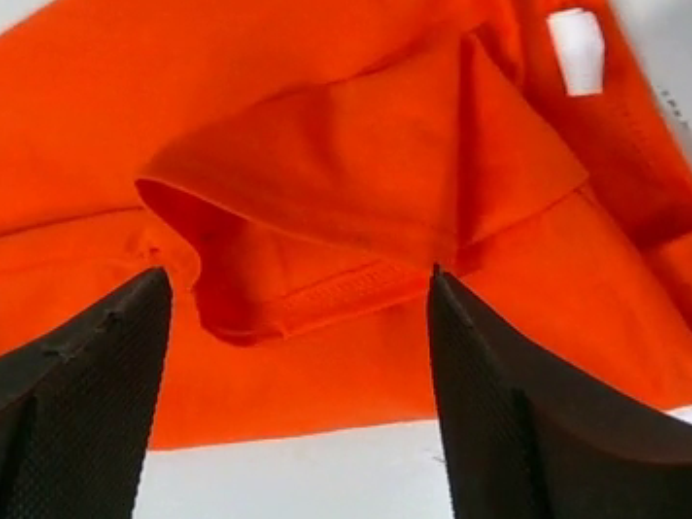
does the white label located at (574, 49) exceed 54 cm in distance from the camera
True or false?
False.
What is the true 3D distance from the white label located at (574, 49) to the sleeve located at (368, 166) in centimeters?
7.5 cm.
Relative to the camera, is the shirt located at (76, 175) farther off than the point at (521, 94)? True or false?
True.
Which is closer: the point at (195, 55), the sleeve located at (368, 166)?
The sleeve located at (368, 166).
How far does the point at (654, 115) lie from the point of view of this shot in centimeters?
23.5 cm.
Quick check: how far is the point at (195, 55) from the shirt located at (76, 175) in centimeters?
9.0 cm.
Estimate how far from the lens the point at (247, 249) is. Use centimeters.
29.7 cm.
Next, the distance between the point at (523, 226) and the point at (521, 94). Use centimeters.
4.2 cm.
